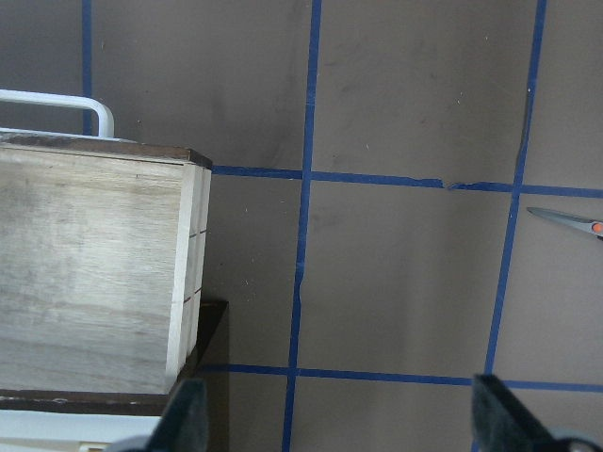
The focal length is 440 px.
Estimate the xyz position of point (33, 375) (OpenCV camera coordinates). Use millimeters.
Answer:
(-242, 133, 392)

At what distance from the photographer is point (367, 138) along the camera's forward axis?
0.48 m

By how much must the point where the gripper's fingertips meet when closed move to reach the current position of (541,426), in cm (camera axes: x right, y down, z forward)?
(4.9, -0.6, -4.8)

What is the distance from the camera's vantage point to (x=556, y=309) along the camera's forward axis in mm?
521

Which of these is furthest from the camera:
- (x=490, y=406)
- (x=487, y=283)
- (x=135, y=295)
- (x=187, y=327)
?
(x=487, y=283)

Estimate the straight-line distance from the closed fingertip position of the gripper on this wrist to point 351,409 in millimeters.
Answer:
423

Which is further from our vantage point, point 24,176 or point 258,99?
point 258,99

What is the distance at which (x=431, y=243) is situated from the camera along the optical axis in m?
0.51

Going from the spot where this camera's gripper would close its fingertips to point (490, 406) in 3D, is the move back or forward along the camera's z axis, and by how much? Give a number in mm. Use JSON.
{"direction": "back", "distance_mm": 30}

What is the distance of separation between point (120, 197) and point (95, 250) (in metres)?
0.05

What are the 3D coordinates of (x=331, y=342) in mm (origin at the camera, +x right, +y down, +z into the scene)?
(35, 139, 529)

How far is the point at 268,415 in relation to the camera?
546 mm

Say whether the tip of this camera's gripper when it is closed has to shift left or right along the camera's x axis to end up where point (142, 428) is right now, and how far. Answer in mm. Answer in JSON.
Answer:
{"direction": "left", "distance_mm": 122}

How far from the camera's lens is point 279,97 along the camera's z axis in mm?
477

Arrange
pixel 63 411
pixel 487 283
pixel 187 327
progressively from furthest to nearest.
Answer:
1. pixel 487 283
2. pixel 187 327
3. pixel 63 411

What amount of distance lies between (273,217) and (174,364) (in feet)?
0.69

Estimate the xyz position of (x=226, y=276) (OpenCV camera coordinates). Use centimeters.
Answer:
(-8.9, 5.7, 51.4)

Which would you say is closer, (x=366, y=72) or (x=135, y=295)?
(x=135, y=295)

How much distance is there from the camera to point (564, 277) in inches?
20.24

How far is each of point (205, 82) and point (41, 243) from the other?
23.0 cm

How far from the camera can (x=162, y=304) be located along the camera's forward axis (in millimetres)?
391

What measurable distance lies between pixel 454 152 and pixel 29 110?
18.58 inches

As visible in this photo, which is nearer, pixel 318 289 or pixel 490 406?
pixel 490 406

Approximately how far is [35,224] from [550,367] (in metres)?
0.59

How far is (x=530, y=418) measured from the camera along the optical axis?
4.50 inches

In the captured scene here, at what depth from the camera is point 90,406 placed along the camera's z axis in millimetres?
311

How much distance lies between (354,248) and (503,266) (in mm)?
176
